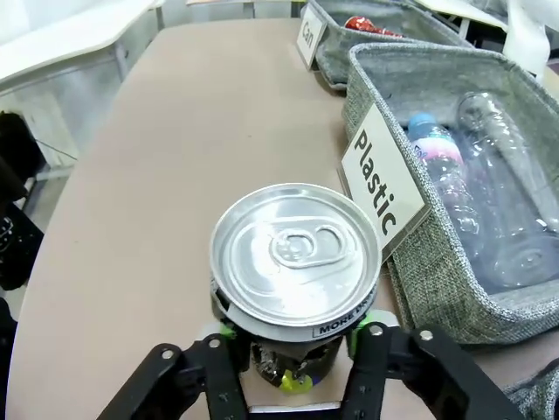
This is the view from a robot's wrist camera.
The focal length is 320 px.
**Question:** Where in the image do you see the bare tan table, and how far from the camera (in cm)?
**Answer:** (175, 175), 30.2 centimeters

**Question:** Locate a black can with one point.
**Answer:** (296, 263)

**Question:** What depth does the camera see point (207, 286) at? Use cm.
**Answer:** 22.8 centimeters

